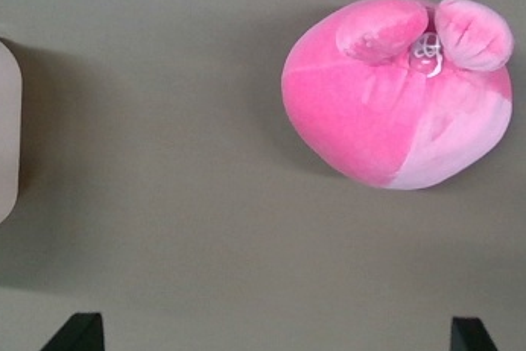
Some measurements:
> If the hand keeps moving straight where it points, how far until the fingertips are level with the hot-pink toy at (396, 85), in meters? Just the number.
0.247
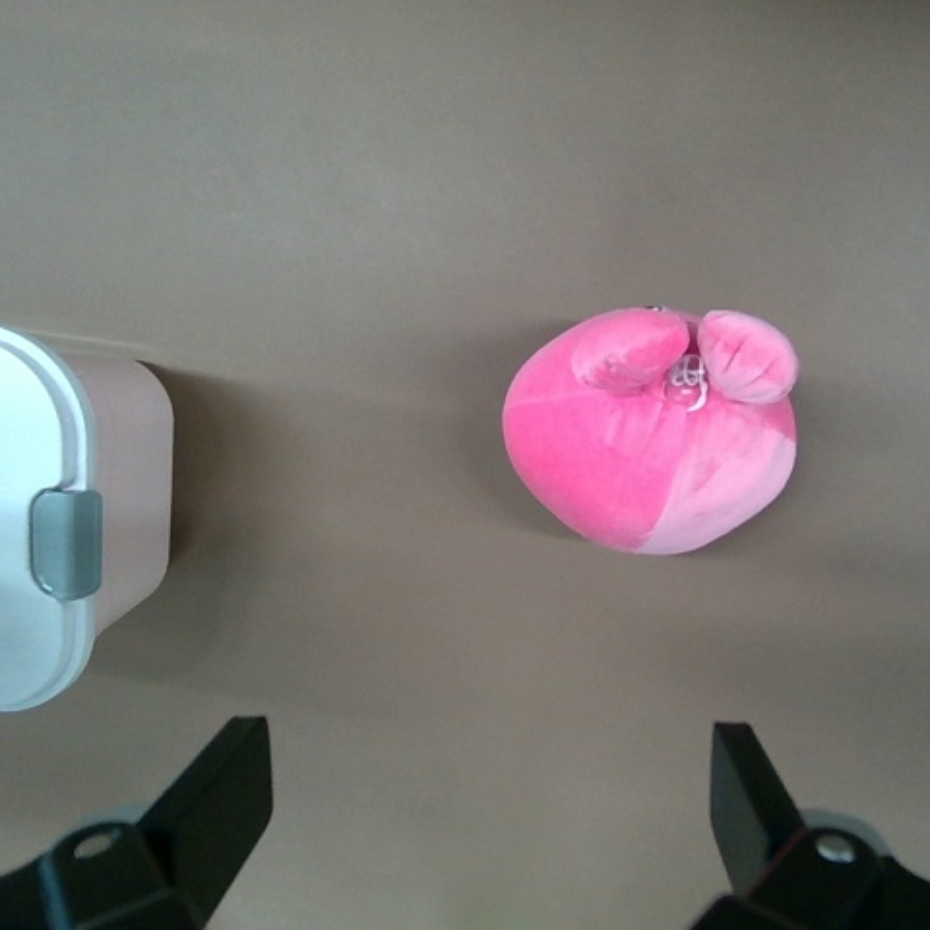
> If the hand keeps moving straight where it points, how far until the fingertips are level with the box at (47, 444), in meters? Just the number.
0.268
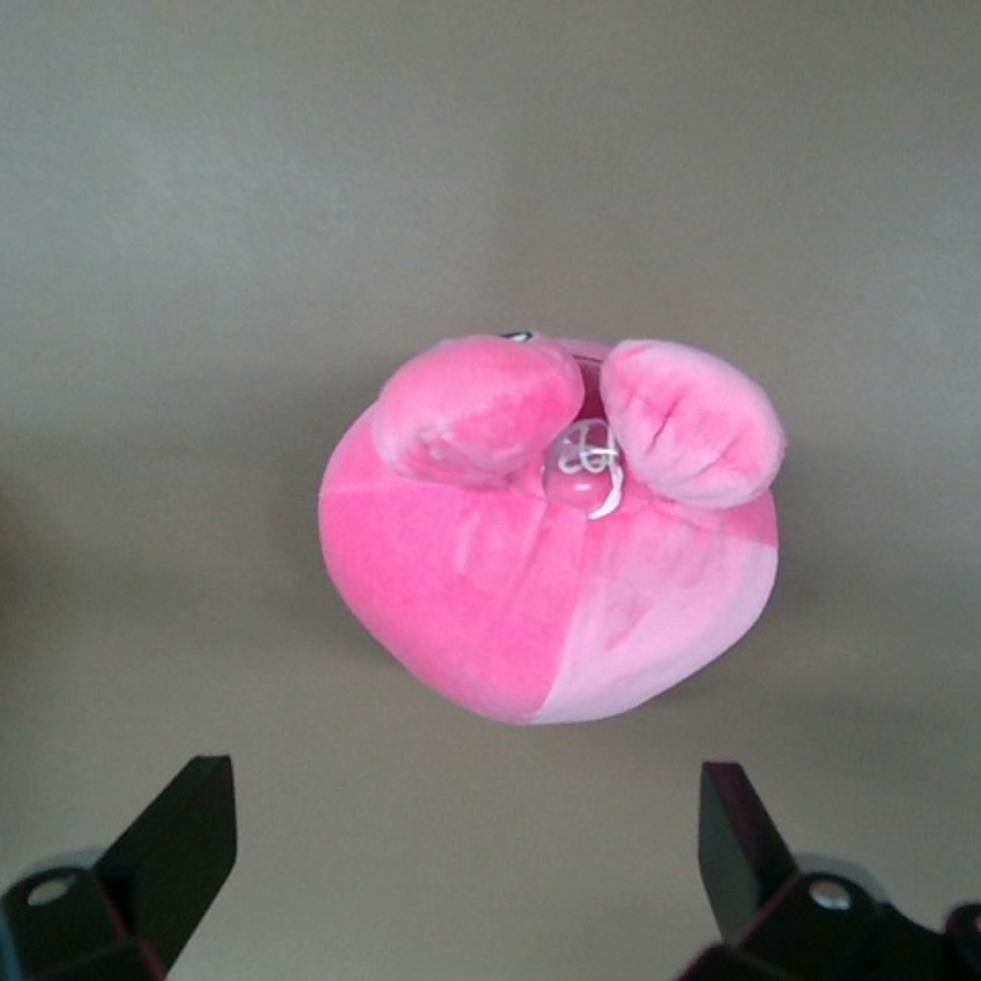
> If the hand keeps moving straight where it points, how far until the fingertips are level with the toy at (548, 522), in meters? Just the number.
0.081
